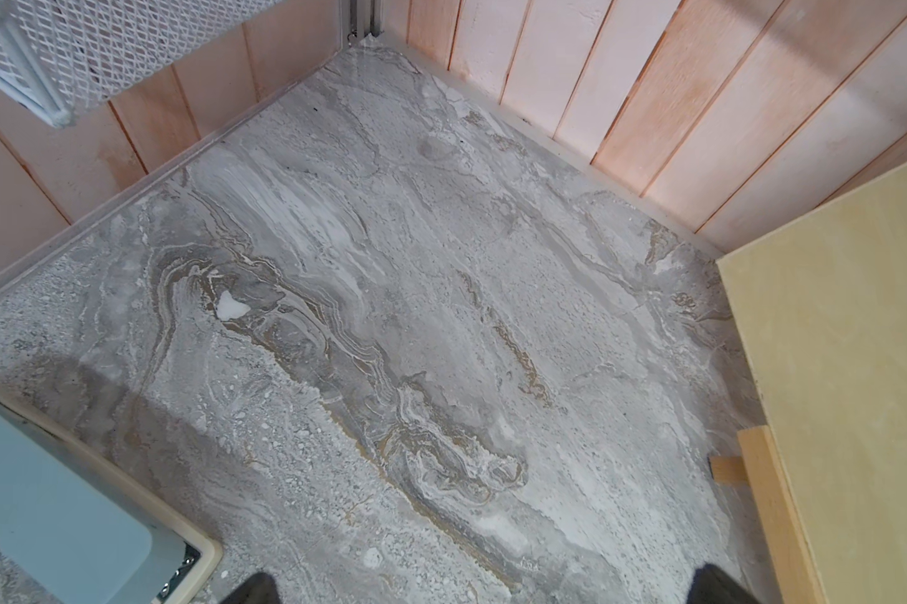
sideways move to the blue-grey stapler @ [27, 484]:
left by 19 centimeters
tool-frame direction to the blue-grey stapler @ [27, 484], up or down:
down
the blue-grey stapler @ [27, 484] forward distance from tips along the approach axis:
7 centimeters
